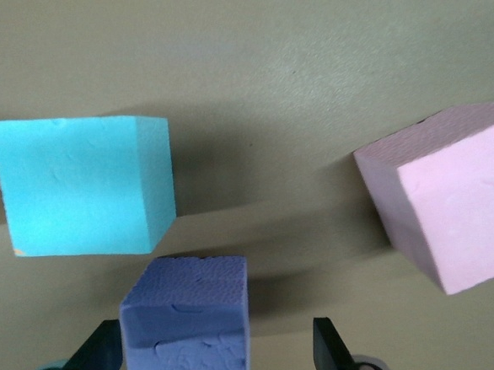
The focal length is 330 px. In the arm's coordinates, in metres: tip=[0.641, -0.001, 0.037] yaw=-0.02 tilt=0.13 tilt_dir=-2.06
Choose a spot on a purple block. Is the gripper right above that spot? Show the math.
Purple block: pixel (184, 316)
Going straight down, the gripper lands at: (218, 322)
Gap right in the image ≈ -0.013 m
Gap up in the image ≈ 0.012 m
Image right, in the arm's axes = (cos(yaw), sin(yaw)) = (cos(-0.02), sin(-0.02)) = (1.000, -0.020)
Image up, in the arm's axes = (-sin(yaw), cos(yaw)) = (0.020, 1.000)
Move = gap right × image right + gap up × image up = -0.013 × (1.000, -0.020) + 0.012 × (0.020, 1.000) = (-0.013, 0.012) m
Goal = tip + move = (0.641, -0.001) + (-0.013, 0.012) = (0.628, 0.011) m
Distance to move = √((-0.013)² + 0.012²) = 0.018 m
Lined up (within 0.02 m)? 0.018 < 0.02, so yes
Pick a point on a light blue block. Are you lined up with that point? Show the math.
Light blue block: pixel (87, 185)
Going straight down, the gripper lands at: (218, 322)
Gap right in the image ≈ -0.049 m
Gap up in the image ≈ 0.073 m
Image right, in the arm's axes = (cos(yaw), sin(yaw)) = (cos(-0.02), sin(-0.02)) = (1.000, -0.020)
Image up, in the arm's axes = (-sin(yaw), cos(yaw)) = (0.020, 1.000)
Move = gap right × image right + gap up × image up = -0.049 × (1.000, -0.020) + 0.073 × (0.020, 1.000) = (-0.048, 0.074) m
Goal = tip + move = (0.641, -0.001) + (-0.048, 0.074) = (0.593, 0.073) m
Distance to move = √((-0.048)² + 0.074²) = 0.088 m
Lined up (within 0.02 m)? 0.088 ≥ 0.02, so no
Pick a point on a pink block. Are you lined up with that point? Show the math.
Pink block: pixel (435, 176)
Going straight down, the gripper lands at: (218, 322)
Gap right in the image ≈ 0.090 m
Gap up in the image ≈ 0.076 m
Image right, in the arm's axes = (cos(yaw), sin(yaw)) = (cos(-0.02), sin(-0.02)) = (1.000, -0.020)
Image up, in the arm's axes = (-sin(yaw), cos(yaw)) = (0.020, 1.000)
Move = gap right × image right + gap up × image up = 0.090 × (1.000, -0.020) + 0.076 × (0.020, 1.000) = (0.092, 0.074) m
Goal = tip + move = (0.641, -0.001) + (0.092, 0.074) = (0.733, 0.073) m
Distance to move = √(0.092² + 0.074²) = 0.118 m
Lined up (within 0.02 m)? 0.118 ≥ 0.02, so no
